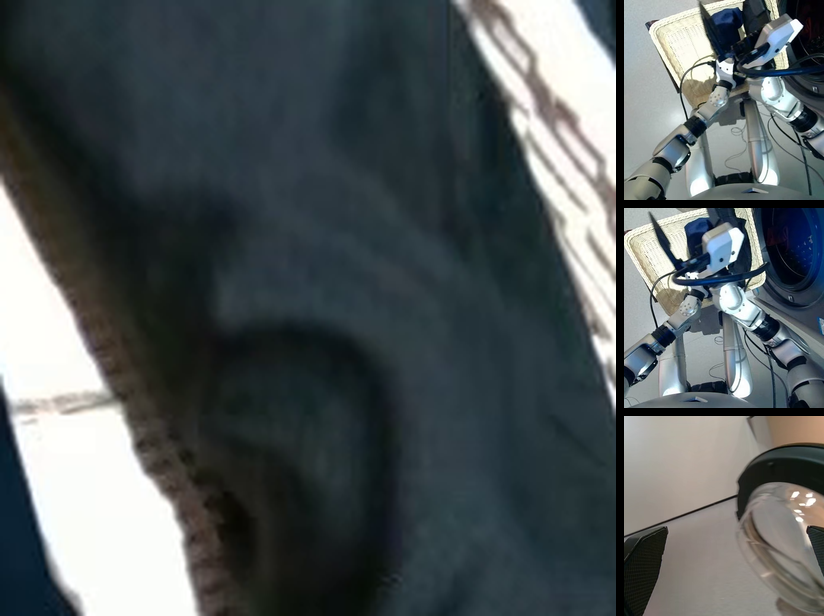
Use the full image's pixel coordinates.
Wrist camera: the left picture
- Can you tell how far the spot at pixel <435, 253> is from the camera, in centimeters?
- 21.8 centimeters
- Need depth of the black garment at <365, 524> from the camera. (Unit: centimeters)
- 20.3 centimeters
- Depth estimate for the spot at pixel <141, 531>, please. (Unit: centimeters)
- 23.2 centimeters
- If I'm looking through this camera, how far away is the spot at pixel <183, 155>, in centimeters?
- 21.5 centimeters
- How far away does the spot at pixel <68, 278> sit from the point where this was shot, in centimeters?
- 24.0 centimeters
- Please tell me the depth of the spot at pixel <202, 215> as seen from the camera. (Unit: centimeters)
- 21.3 centimeters
